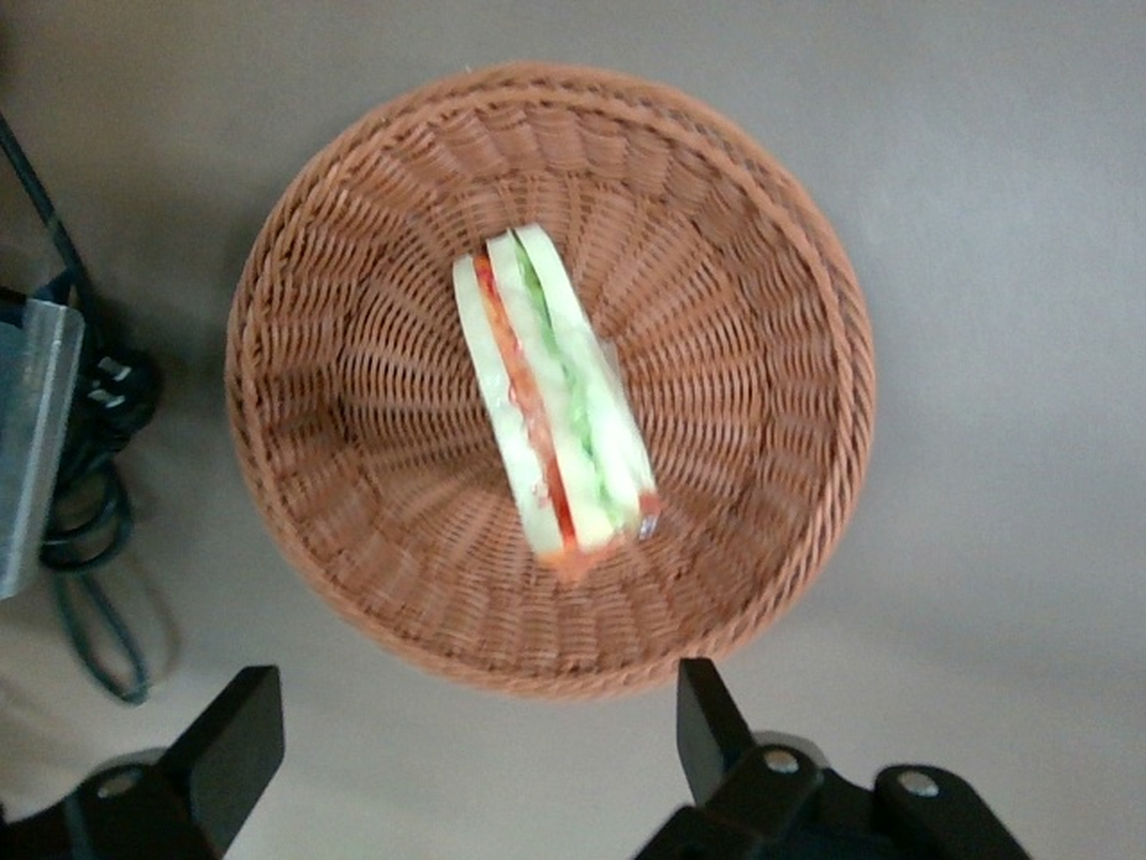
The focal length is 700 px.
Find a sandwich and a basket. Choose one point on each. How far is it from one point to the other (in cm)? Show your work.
Sandwich: at (566, 434), depth: about 25.7 cm
Basket: at (706, 264), depth: about 32.7 cm
Difference in the image plane: about 10.3 cm
Depth difference = 32.7 - 25.7 = 7.0 cm
Total distance = sqrt(difference in the image plane^2 + depth difference^2) = sqrt(10.3^2 + 7.0^2) = 12.5 cm
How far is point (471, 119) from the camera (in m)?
0.285
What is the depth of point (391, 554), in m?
0.374
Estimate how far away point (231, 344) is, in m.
0.313
